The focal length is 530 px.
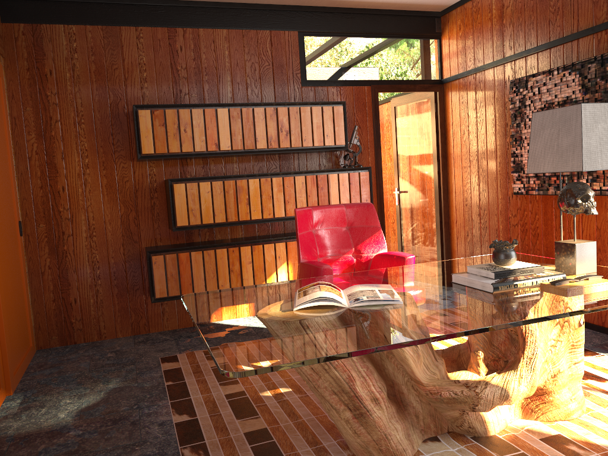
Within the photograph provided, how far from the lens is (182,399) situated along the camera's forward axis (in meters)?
2.84

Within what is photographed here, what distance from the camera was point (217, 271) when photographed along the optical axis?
4041 millimetres

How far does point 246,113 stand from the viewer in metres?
4.00

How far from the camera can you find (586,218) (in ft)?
11.5

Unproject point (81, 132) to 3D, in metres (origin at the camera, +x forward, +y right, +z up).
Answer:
(3.93, -1.66, 0.71)

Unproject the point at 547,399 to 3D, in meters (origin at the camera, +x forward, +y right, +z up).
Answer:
(2.30, 1.06, -0.75)

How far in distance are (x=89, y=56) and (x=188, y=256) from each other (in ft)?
5.44

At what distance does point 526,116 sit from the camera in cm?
386

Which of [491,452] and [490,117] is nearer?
[491,452]

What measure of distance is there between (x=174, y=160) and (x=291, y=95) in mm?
1115

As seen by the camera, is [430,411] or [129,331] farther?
[129,331]

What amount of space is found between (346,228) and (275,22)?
6.45ft

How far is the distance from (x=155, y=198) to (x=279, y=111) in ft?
3.90

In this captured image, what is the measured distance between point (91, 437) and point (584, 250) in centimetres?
241

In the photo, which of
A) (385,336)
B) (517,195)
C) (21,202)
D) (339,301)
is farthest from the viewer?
(517,195)

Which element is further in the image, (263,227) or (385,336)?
(263,227)

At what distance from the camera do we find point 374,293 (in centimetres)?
214

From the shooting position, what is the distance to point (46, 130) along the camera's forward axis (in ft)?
12.6

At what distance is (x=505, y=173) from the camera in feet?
13.9

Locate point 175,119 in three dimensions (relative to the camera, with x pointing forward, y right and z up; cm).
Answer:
(384, -94, 79)

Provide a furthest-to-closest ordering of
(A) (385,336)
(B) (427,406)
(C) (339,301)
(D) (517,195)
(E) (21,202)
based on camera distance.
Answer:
(D) (517,195) → (E) (21,202) → (B) (427,406) → (C) (339,301) → (A) (385,336)

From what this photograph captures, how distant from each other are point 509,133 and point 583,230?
100 centimetres

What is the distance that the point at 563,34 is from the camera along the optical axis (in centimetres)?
356
